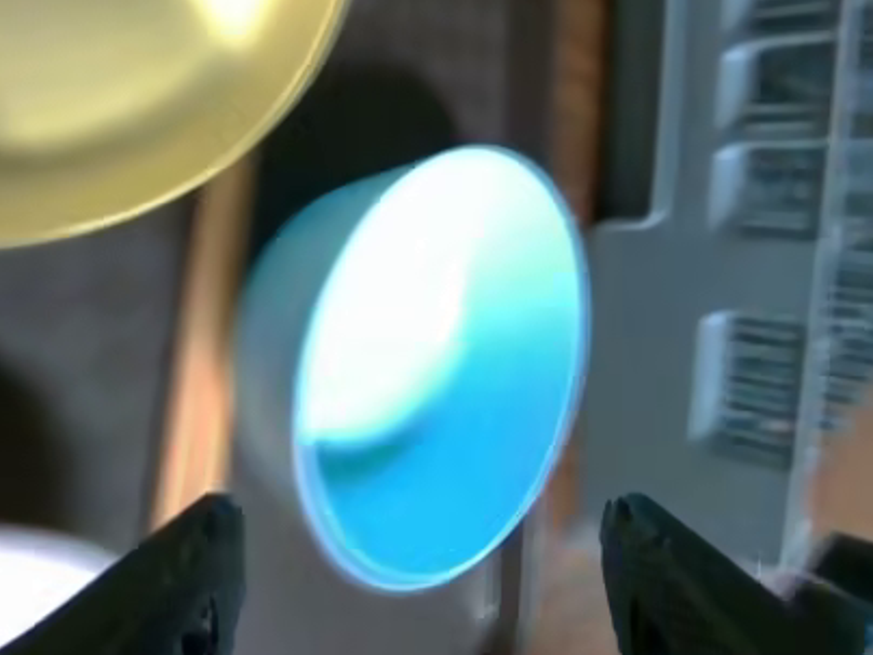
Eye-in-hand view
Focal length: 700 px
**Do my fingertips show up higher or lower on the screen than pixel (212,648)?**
In the shot, the fingertips appear higher than pixel (212,648).

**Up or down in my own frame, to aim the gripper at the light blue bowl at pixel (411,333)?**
In gripper coordinates, pointing straight at the light blue bowl at pixel (411,333) requires the gripper to move down.

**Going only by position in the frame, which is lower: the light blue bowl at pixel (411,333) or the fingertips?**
The fingertips are lower in the frame.

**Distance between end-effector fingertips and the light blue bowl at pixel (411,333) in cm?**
Measured from the fingertips, the light blue bowl at pixel (411,333) is 14.8 centimeters away.

